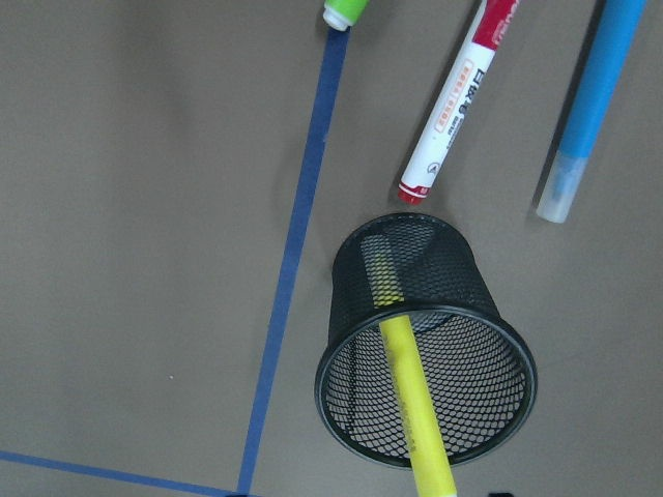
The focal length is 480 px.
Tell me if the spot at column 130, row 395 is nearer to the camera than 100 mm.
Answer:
No
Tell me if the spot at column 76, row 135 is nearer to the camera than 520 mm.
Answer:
Yes
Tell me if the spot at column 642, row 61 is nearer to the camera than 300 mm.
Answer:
Yes
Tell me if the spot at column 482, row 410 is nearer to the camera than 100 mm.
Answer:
No
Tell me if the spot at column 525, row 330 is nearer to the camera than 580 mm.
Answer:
Yes
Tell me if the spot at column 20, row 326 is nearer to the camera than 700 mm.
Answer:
Yes
